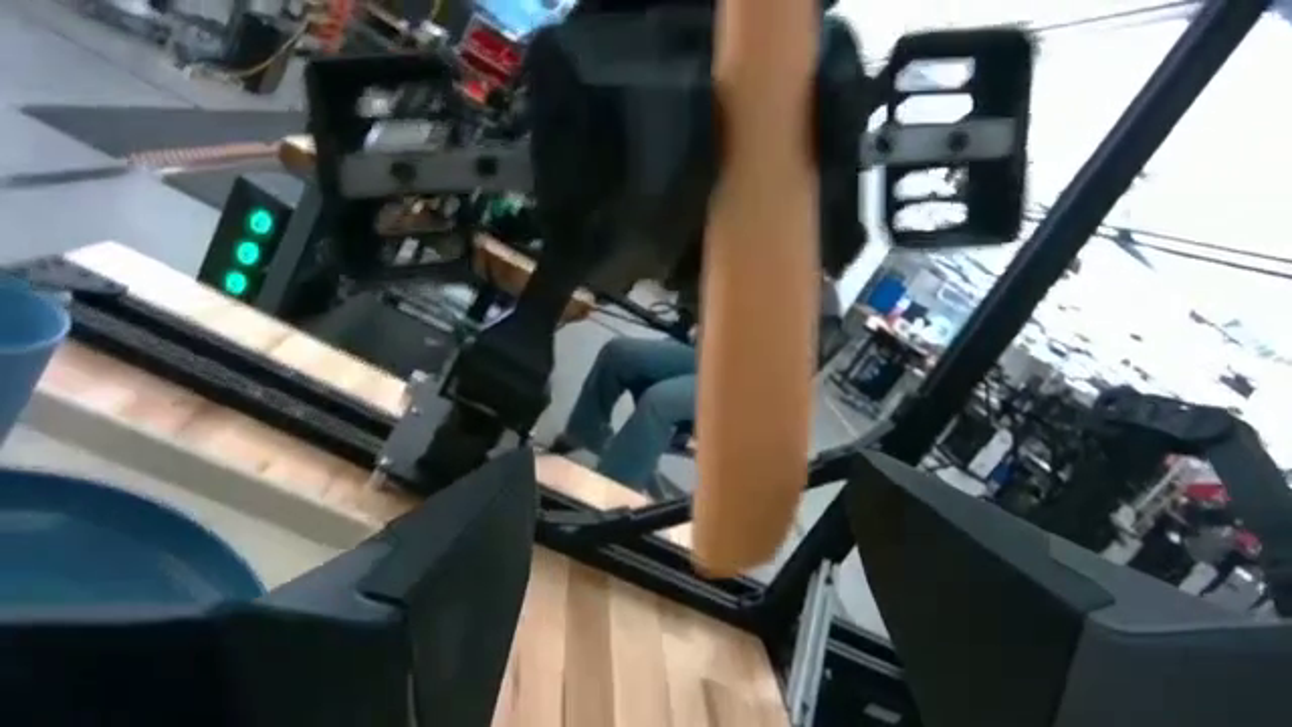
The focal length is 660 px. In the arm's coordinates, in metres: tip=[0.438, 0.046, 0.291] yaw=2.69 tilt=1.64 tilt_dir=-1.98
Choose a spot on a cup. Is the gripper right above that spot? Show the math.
Cup: pixel (33, 316)
Where the gripper would land: below the image
Gap right in the image ≈ -0.301 m
Gap up in the image ≈ 0.256 m
Image right, in the arm's axes = (cos(yaw), sin(yaw)) = (cos(2.69), sin(2.69)) = (-0.900, 0.436)
Image up, in the arm's axes = (-sin(yaw), cos(yaw)) = (-0.436, -0.900)
Move = gap right * image right + gap up * image up = -0.301 * (-0.900, 0.436) + 0.256 * (-0.436, -0.900) = (0.159, -0.362) m
Target = tip + move = (0.438, 0.046) + (0.159, -0.362) = (0.597, -0.316) m
Length of the move = sqrt(0.159^2 + (-0.362)^2) = 0.395 m
Lined up (within 0.02 m)? 0.395 >= 0.02, so no
